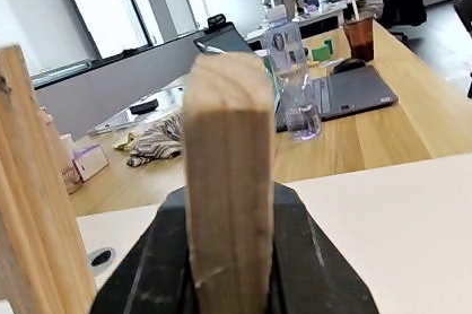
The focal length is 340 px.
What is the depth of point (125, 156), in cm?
91.6
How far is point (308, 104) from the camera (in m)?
0.585
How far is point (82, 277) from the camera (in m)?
0.191
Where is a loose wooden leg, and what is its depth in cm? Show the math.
Location: (228, 236)
Edge pixels: (189, 245), (272, 245)
Apparent size = 272 - 189 = 83 px
Real size ≈ 1.4 cm
Depth = focal length * real size / apparent size = 340 * 1.4 / 83 = 5.7 cm
